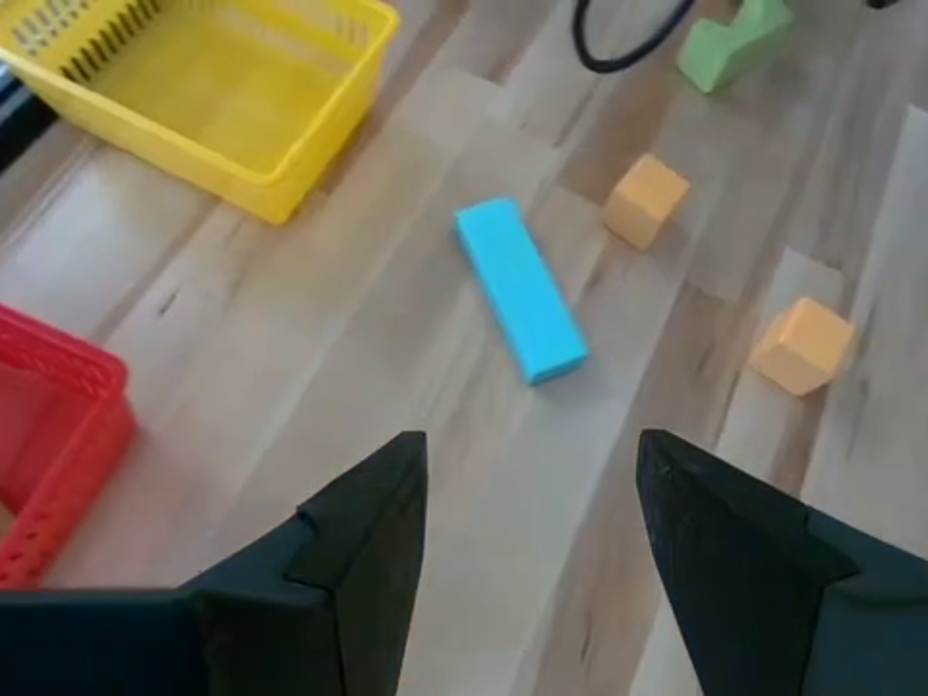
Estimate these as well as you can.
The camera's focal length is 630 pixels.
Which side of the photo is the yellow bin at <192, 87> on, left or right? Left
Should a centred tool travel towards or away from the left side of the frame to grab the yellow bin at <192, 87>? Towards
